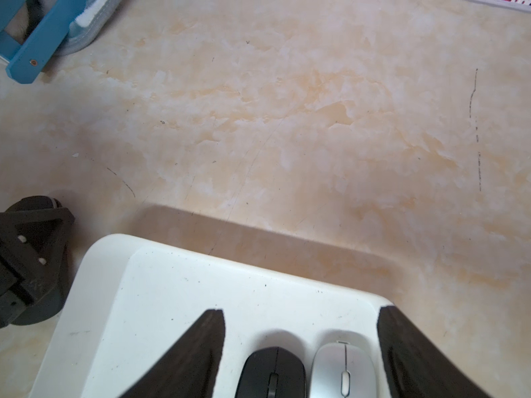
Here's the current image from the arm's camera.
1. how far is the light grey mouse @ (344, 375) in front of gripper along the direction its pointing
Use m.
0.042 meters.
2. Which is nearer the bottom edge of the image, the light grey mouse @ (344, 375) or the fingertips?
The light grey mouse @ (344, 375).
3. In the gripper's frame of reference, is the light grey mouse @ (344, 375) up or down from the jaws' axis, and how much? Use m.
0.115 meters down.
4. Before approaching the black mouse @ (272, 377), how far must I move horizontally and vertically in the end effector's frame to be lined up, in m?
0.020 meters left; 0.112 meters down.
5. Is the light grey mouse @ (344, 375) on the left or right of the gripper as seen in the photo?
Right.
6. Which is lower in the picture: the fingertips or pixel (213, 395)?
Pixel (213, 395).
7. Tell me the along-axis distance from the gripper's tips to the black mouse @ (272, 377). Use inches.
1.5 inches.
